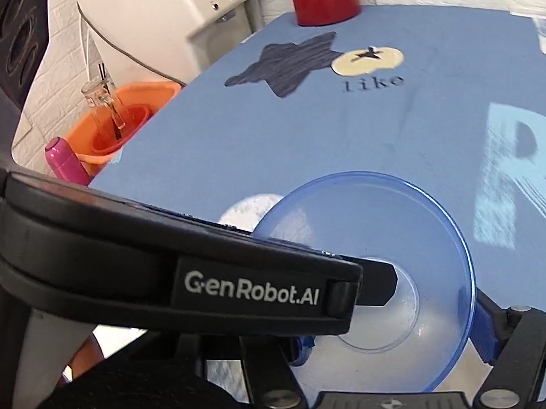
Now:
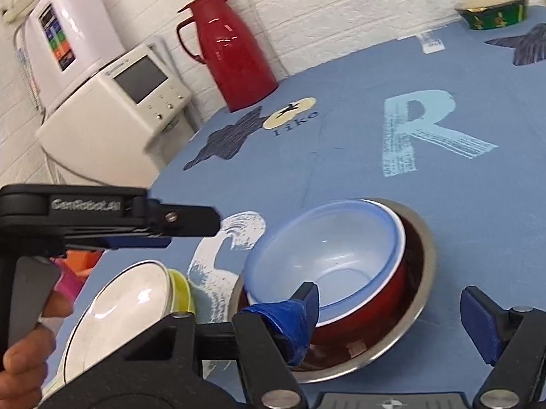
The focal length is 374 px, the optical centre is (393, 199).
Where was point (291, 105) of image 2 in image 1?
[372, 50]
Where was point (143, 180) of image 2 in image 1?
[179, 69]
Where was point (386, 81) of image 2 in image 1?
[494, 73]
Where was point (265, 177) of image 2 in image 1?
[322, 153]
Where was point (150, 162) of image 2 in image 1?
[191, 54]
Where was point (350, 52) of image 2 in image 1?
[453, 4]
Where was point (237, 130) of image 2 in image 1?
[299, 56]
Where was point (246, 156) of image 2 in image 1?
[304, 103]
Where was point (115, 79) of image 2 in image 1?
out of view
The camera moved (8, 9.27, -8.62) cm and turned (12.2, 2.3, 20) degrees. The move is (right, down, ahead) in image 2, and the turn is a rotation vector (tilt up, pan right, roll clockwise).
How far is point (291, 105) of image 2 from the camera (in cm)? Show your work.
Match in image 1: (372, 50)
Lens distortion: too large to triangulate
Depth ≈ 67.0 cm
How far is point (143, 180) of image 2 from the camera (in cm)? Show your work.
Match in image 1: (179, 69)
Lens distortion: too large to triangulate
Depth ≈ 80.4 cm
